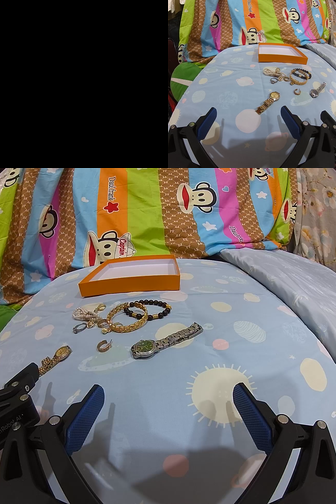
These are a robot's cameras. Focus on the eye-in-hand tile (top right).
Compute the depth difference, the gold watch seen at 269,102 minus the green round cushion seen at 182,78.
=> Approximately -8 inches.
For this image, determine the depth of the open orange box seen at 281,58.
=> Approximately 11 inches.
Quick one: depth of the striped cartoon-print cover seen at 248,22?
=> Approximately 19 inches.
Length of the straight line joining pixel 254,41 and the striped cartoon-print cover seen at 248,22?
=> Approximately 7 inches.
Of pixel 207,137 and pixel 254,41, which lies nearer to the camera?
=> Pixel 207,137.
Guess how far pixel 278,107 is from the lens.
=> Approximately 6 inches.
